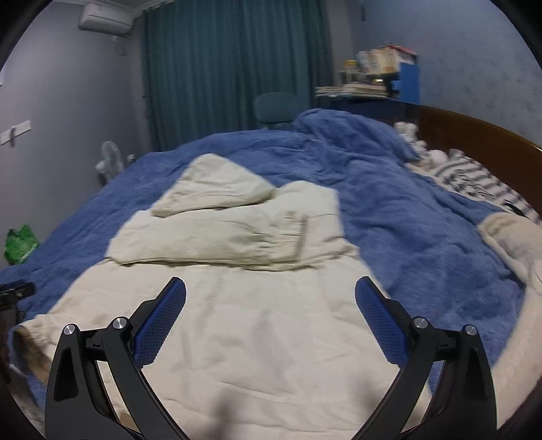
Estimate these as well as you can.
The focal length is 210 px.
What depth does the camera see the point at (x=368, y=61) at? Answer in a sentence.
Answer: From the look of it, the point at (x=368, y=61) is 1.22 m from the camera.
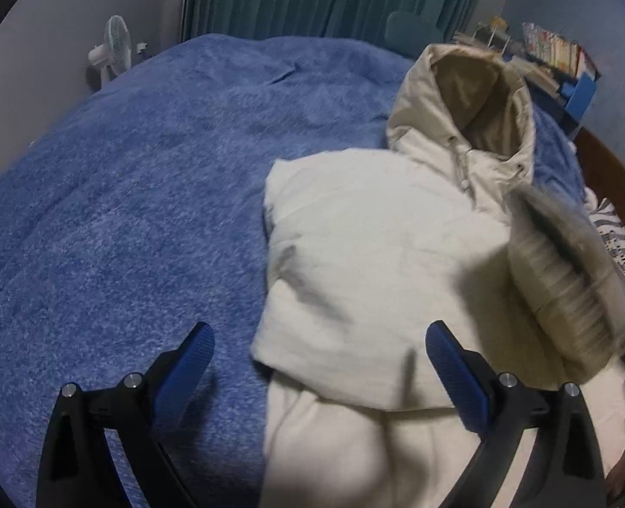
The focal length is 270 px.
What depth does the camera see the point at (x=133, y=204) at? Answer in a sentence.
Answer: From the look of it, the point at (x=133, y=204) is 0.21 m from the camera.
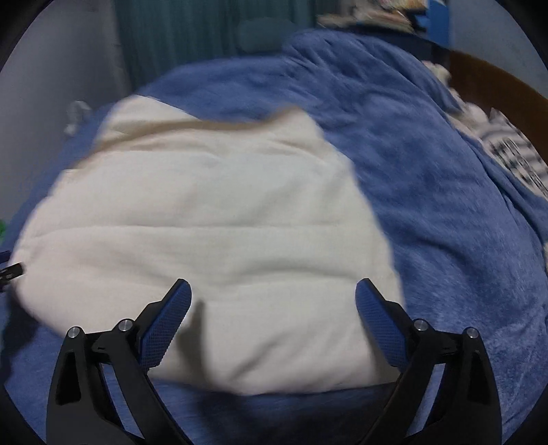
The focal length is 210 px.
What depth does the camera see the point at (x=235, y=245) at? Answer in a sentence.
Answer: From the look of it, the point at (x=235, y=245) is 0.14 m from the camera.
